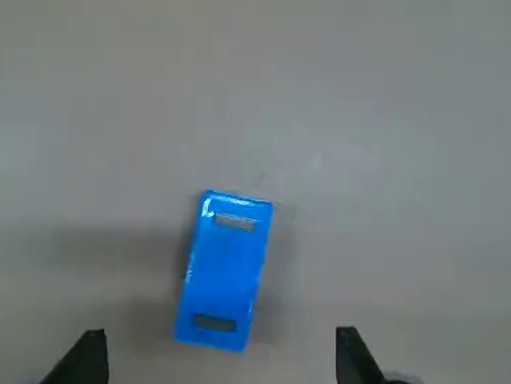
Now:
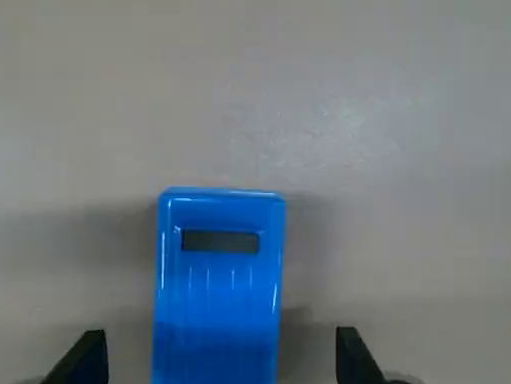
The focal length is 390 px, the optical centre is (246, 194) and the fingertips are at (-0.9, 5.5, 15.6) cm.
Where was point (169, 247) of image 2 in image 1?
[205, 226]
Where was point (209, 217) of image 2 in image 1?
[229, 209]
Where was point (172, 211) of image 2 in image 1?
[209, 202]
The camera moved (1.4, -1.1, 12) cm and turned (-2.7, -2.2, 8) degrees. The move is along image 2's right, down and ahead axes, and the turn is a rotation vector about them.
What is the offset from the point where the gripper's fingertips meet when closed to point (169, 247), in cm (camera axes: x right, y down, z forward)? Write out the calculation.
In image 1: (205, 226)
Lens distortion: small
Corrected for the turn = (205, 226) rotated by (2.7, 2.2, -8) degrees = (224, 212)
Disparity in x = 224 - 169 = 55 px
Pixels from centre = 224 - 246 = -22 px
Depth = (focal length * move right - pixels from centre * move ahead) / disparity = (390 * 1.4 - (-22) * 12) / 55 = (546 - (-264)) / 55 = 810 / 55 = 14.7 cm
Right of the camera = (x - centre x) * depth / focal length = (169 - 246) * 14.7 / 390 = -2.9 cm
Down from the camera = (y - centre y) * depth / focal length = (247 - 194) * 14.7 / 390 = 2.0 cm
From the fingertips = (right, down, depth) - fingertips = (-2.9, 2.0, 14.7) - (-0.9, 5.5, 15.6) = (-2.0, -3.5, -0.9) cm
Between the fingers? no
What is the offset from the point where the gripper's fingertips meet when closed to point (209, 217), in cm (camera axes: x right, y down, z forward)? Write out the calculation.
In image 1: (229, 209)
Lens distortion: small
Corrected for the turn = (229, 209) rotated by (2.7, 2.2, -8) degrees = (245, 192)
Disparity in x = 245 - 209 = 36 px
Pixels from centre = 245 - 246 = -1 px
Depth = (focal length * move right - pixels from centre * move ahead) / disparity = (390 * 1.4 - (-1) * 12) / 36 = (546 - (-12)) / 36 = 558 / 36 = 15.5 cm
Right of the camera = (x - centre x) * depth / focal length = (209 - 246) * 15.5 / 390 = -1.5 cm
Down from the camera = (y - centre y) * depth / focal length = (217 - 194) * 15.5 / 390 = 0.9 cm
From the fingertips = (right, down, depth) - fingertips = (-1.5, 0.9, 15.5) - (-0.9, 5.5, 15.6) = (-0.6, -4.6, -0.1) cm
Between the fingers? no
